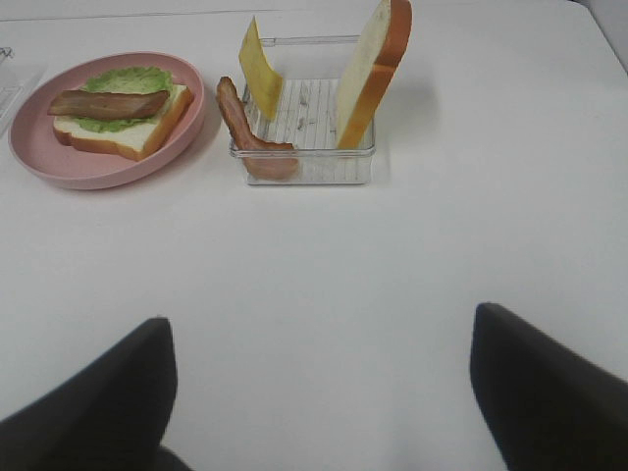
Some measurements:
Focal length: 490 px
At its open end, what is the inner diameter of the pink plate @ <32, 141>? around 19.9 cm
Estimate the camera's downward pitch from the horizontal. around 52 deg
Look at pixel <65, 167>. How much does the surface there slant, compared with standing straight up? around 84 deg
